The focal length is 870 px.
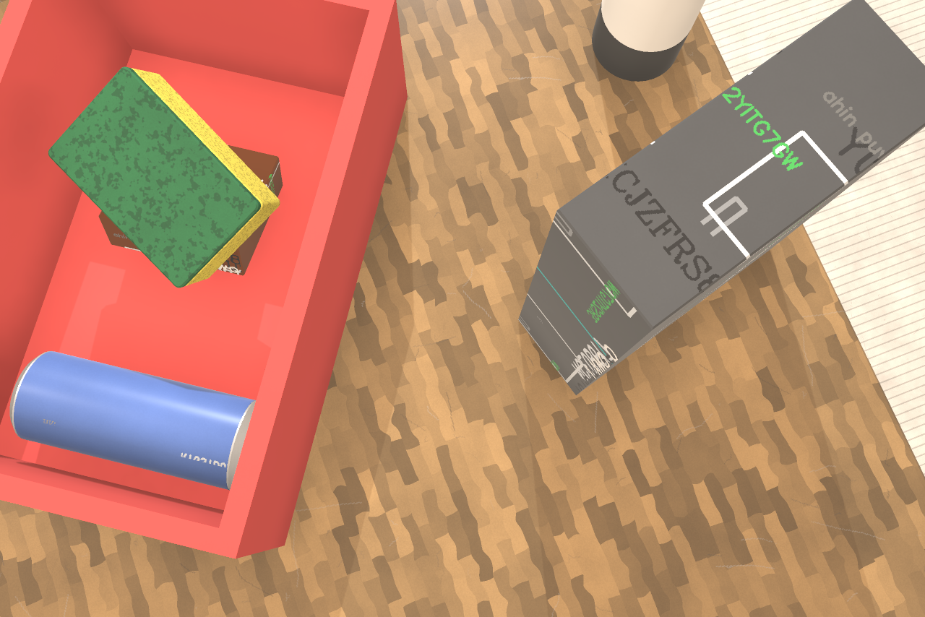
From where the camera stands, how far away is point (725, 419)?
1.777ft

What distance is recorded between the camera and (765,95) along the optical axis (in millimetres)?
354

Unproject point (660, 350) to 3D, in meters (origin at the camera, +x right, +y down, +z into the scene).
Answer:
(0.125, 0.026, 0.551)

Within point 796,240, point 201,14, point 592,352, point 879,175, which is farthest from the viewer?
point 879,175

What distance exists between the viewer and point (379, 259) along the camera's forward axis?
562 millimetres

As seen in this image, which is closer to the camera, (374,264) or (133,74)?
(133,74)

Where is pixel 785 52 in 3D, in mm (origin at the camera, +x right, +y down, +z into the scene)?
(133, -105, 359)

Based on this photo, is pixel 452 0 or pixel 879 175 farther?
pixel 879 175

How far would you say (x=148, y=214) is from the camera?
47.0 cm

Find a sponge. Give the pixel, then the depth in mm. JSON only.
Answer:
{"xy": [163, 176], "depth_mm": 465}

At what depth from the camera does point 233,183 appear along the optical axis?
0.462 m

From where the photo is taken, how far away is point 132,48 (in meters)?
0.587

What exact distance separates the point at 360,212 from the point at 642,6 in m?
0.203

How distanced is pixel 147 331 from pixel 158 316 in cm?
1.1

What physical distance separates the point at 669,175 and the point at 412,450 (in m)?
0.261

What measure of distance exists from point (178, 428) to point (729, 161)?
321 mm

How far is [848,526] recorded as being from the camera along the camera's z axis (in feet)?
1.733

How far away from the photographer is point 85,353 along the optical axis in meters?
0.544
